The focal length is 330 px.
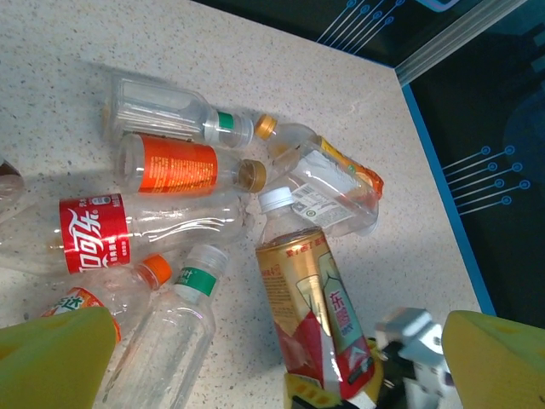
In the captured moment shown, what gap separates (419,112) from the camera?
30.83 inches

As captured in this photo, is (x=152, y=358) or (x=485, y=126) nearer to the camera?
(x=152, y=358)

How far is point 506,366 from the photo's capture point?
0.225 feet

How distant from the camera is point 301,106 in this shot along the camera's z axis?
1.772 ft

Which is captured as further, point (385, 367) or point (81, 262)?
point (81, 262)

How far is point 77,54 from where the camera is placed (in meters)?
0.359

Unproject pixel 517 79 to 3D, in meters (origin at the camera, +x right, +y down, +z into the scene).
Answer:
(0.471, -0.239, 0.631)

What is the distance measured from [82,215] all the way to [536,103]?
0.754 metres

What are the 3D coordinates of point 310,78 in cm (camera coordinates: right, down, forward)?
(6.6, -21.9, 57.8)

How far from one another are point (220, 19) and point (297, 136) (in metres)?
0.240

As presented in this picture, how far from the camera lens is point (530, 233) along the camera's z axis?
624 mm

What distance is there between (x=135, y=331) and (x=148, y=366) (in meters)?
0.030

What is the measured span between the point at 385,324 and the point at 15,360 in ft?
0.733

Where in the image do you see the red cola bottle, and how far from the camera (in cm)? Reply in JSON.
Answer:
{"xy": [94, 239], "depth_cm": 25.2}

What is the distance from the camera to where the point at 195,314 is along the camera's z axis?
0.969 ft

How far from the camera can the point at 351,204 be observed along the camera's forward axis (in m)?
0.411

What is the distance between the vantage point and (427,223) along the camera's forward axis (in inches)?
24.73

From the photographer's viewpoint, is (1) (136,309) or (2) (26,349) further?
(1) (136,309)
